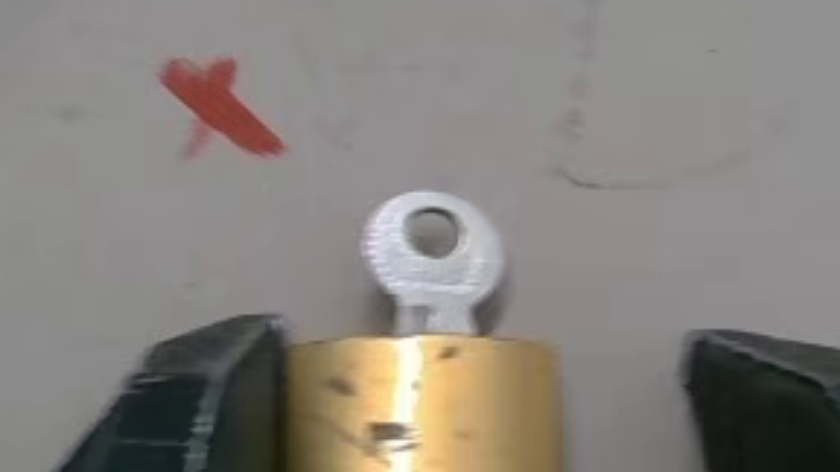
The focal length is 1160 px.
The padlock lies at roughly 9.3 centimetres from the camera.
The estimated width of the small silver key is 1.3 centimetres.
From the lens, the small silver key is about 10.4 centimetres away.
